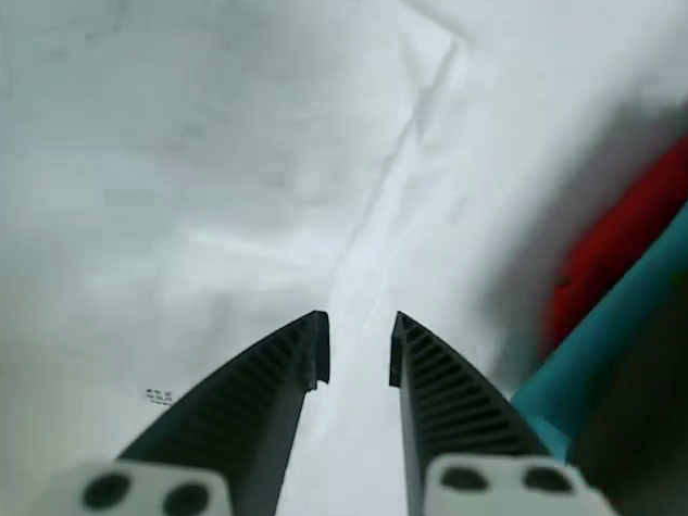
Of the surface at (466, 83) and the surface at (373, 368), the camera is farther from the surface at (373, 368).
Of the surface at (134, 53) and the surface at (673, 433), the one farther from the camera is the surface at (134, 53).
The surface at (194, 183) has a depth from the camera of 0.172 m.
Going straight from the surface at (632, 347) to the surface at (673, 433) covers 0.028 m.
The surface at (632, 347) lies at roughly 0.146 m from the camera.
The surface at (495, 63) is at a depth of 0.162 m.
